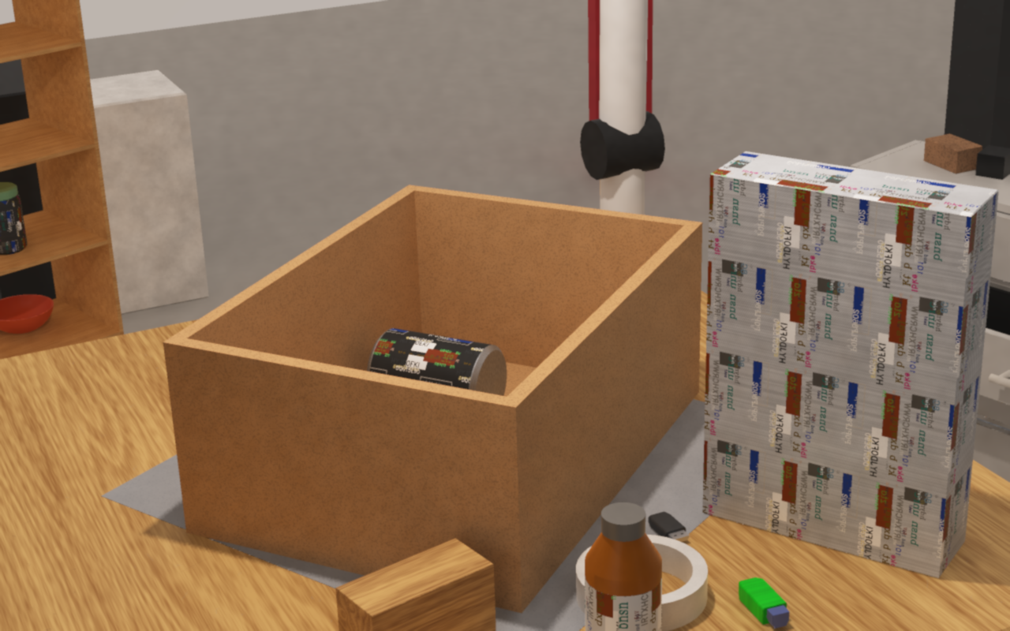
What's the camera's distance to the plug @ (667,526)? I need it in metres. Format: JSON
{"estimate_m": 1.29}

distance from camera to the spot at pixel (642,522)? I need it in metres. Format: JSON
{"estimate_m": 1.09}

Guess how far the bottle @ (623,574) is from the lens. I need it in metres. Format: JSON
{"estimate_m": 1.09}

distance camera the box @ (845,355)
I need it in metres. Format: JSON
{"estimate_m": 1.21}

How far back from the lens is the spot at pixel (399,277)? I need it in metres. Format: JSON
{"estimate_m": 1.57}

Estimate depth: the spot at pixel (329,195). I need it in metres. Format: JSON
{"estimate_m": 4.01}

